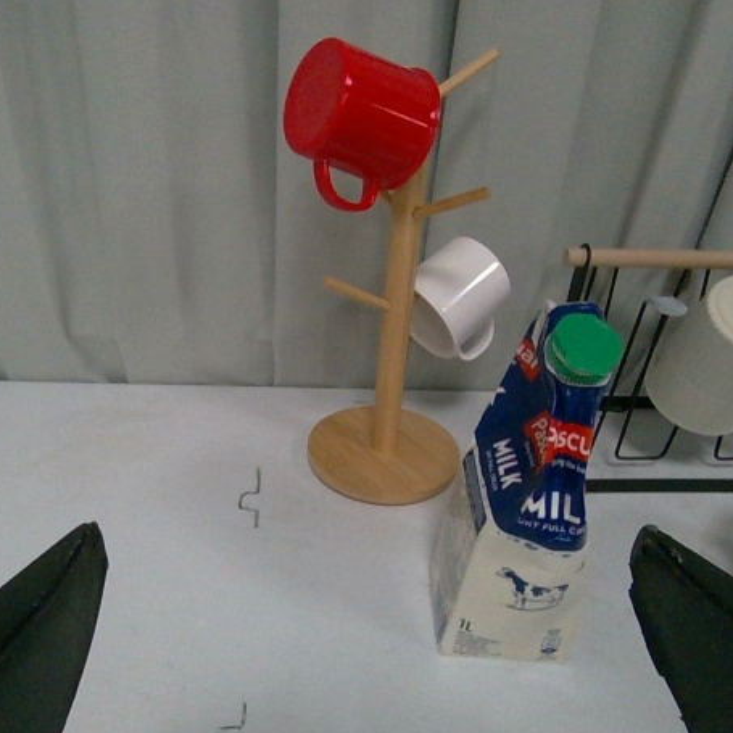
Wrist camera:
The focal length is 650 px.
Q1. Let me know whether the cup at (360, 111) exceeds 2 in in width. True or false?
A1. true

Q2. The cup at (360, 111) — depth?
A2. 13.7 in

